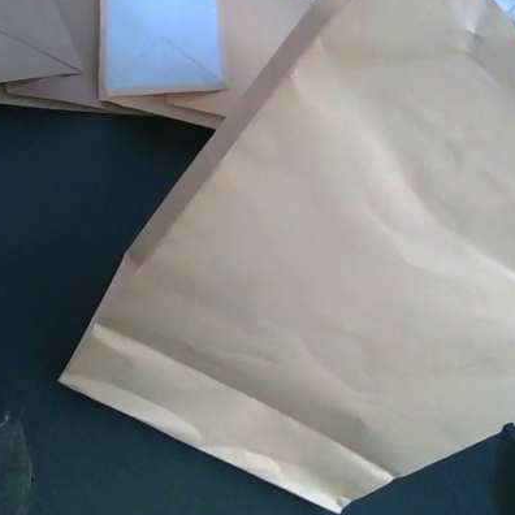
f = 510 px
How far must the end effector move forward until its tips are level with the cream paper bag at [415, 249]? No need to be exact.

0.11 metres from the fingertips.

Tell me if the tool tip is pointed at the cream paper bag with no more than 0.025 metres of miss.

nope

